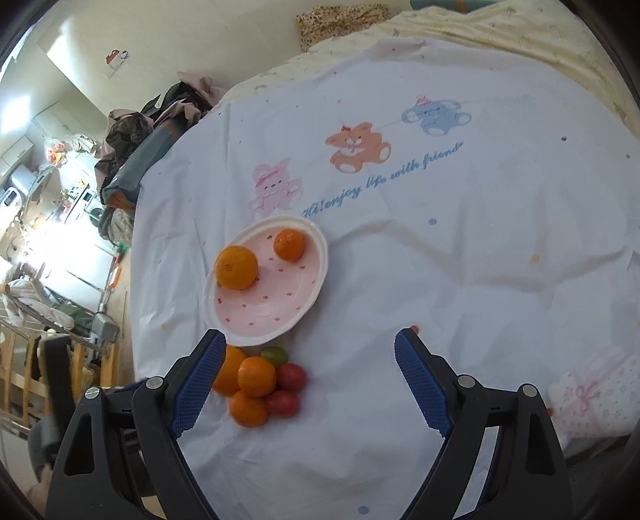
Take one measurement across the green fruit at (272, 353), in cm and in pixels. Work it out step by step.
True size ≈ 3.0 cm
Edge pixels: (264, 347), (286, 363)
Size in the image = √((286 − 264)² + (363 − 347)²) = 27 px
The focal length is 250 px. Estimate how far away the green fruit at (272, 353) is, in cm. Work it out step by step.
Distance from the camera = focal length × true size / size in the image = 250 × 3.0 / 27 = 27.8 cm
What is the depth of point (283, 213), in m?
0.392
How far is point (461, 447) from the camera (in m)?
0.042
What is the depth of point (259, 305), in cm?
32.8
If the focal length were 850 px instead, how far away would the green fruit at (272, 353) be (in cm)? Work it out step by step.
Distance from the camera = focal length × true size / size in the image = 850 × 3.0 / 27 = 94.4 cm
